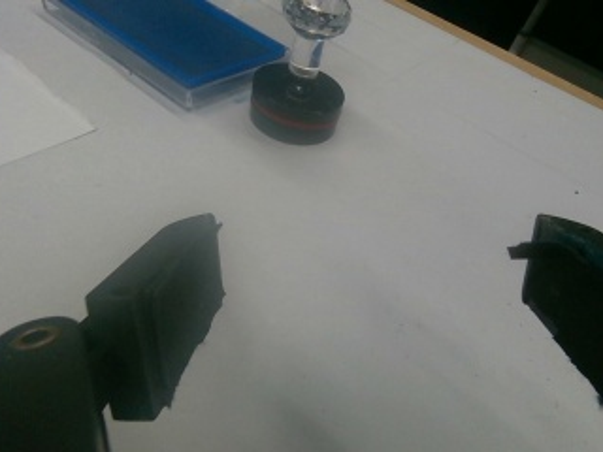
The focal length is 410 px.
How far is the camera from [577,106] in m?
0.34

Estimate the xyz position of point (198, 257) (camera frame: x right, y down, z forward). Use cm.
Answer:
(-2.1, 0.6, 8.6)

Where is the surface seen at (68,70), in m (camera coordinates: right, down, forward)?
(-0.130, -0.088, 0.242)

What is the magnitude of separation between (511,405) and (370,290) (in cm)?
7.1

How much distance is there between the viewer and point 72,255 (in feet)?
0.54

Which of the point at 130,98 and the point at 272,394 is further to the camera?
the point at 130,98

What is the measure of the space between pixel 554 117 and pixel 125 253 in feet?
1.10

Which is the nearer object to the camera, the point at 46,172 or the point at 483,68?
the point at 46,172

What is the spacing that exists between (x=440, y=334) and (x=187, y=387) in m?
0.10

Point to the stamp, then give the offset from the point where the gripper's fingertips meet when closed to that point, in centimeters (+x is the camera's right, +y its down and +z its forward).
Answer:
(296, 98), offset (-2.2, -7.7, 11.1)

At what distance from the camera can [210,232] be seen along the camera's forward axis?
0.09 metres

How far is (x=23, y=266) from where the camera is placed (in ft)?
0.52

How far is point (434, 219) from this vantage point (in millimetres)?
214

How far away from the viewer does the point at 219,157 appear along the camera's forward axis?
0.707 ft

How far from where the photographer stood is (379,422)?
13.9cm

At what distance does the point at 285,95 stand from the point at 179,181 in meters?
0.07

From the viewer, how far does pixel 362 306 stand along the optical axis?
0.17 meters

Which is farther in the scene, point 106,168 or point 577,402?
point 106,168
